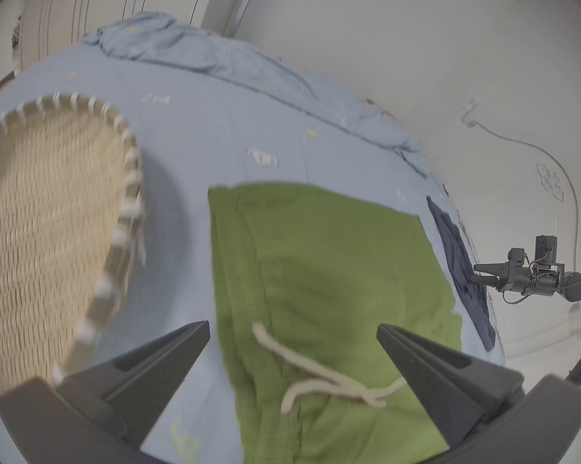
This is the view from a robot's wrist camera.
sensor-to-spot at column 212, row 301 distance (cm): 15
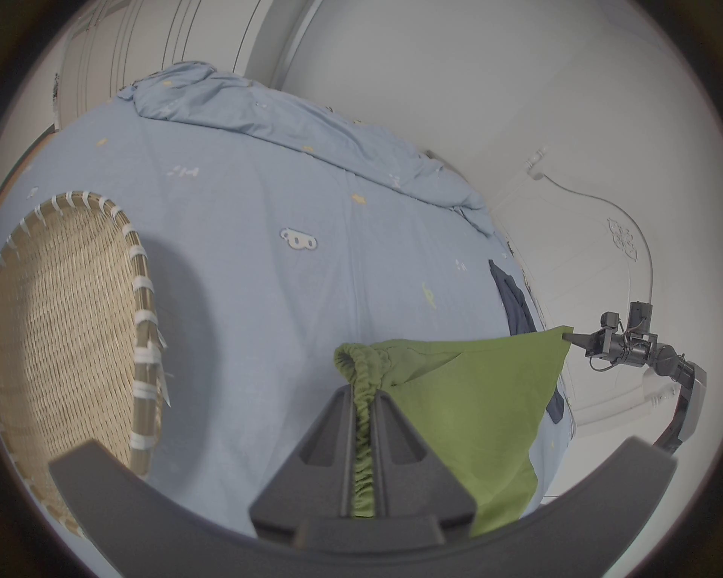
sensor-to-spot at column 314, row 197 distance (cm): 31
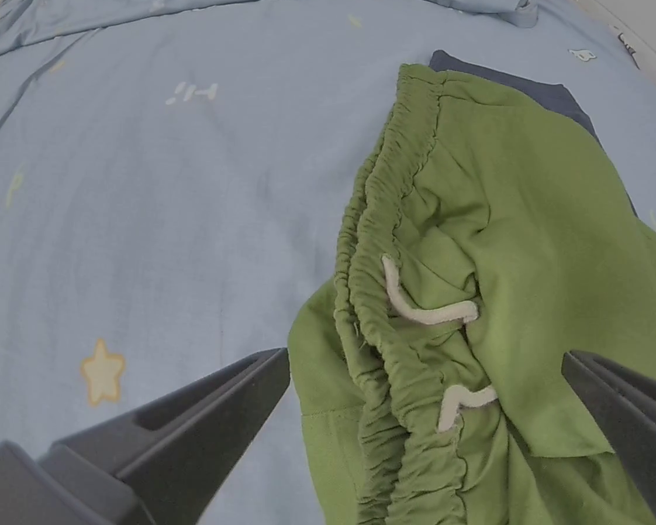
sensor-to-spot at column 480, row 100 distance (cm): 15
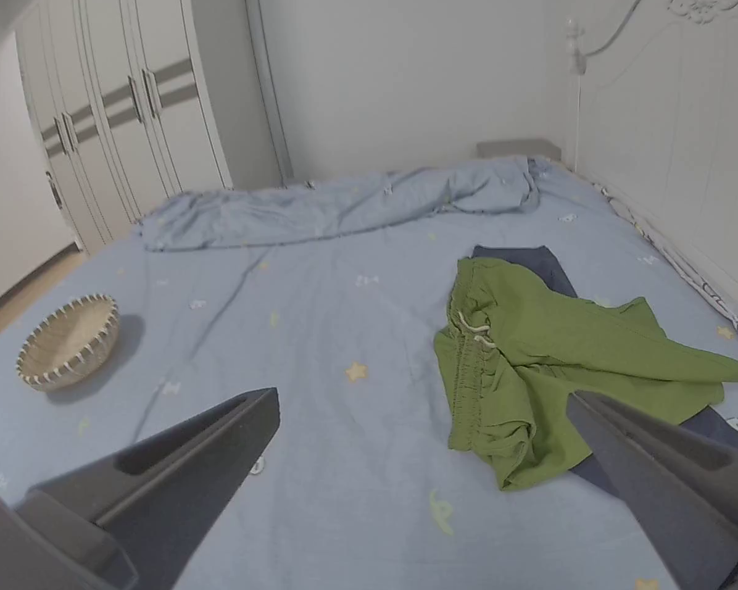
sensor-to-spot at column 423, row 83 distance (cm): 143
